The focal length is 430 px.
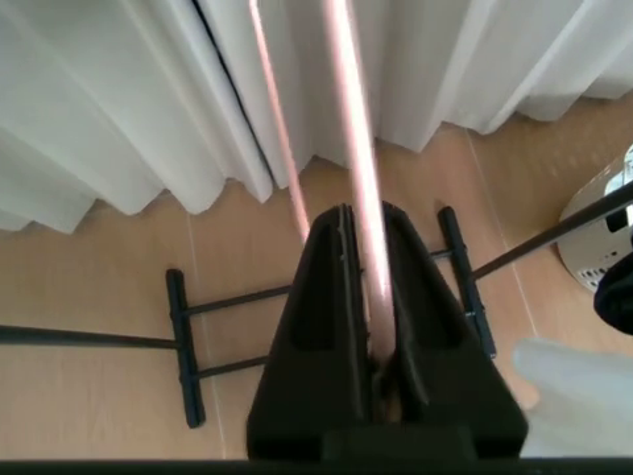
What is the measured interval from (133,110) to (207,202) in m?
0.439

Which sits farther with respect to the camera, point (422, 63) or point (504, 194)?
point (504, 194)

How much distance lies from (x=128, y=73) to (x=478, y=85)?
2.556 feet

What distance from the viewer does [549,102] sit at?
3.727 ft

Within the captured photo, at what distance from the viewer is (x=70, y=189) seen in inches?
44.53

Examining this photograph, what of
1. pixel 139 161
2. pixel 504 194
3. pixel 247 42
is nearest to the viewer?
pixel 247 42

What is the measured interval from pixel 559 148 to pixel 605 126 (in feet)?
0.523

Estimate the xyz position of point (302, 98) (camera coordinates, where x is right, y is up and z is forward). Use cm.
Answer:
(-2.9, 30.0, 93.3)

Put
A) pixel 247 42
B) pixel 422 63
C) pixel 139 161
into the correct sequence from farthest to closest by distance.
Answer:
pixel 139 161 → pixel 422 63 → pixel 247 42

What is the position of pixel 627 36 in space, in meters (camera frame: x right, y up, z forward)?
(0.647, 0.419, 0.875)

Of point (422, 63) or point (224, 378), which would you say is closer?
point (422, 63)

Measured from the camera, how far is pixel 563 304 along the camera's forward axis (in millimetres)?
1113

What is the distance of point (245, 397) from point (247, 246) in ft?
1.311

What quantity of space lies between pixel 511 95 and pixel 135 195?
0.991m

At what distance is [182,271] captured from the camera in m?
1.205

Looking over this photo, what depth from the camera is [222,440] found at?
108.0 centimetres

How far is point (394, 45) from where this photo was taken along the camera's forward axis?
85.4 centimetres

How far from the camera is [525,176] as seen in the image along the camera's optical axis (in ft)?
3.979

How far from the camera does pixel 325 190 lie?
123.6 centimetres

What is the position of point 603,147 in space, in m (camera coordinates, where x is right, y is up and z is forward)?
(0.832, 0.262, 1.221)

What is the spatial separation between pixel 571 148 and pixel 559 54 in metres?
0.341

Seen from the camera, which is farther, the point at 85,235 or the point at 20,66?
the point at 85,235

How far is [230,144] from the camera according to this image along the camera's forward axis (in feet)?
3.048
